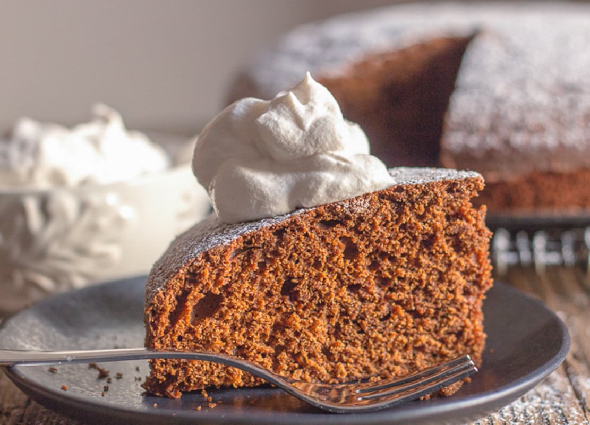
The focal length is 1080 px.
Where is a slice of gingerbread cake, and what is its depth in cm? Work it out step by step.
Pixel: (318, 257)
Edge pixels: (153, 266), (486, 248)
Size in the image = sqrt((486 - 153)^2 + (266 - 248)^2) = 333 px
Real size: about 10.0 cm
Depth = focal length * real size / size in the image = 1080 * 10.0 / 333 = 32.4 cm
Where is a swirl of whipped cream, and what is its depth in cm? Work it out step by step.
Pixel: (284, 155)
Edge pixels: (192, 163), (367, 149)
Size in the image = sqrt((367 - 192)^2 + (163 - 149)^2) = 176 px
Real size: about 5.3 cm
Depth = focal length * real size / size in the image = 1080 * 5.3 / 176 = 32.5 cm
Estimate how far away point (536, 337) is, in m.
0.334
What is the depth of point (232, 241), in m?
0.311
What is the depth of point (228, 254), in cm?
31.2
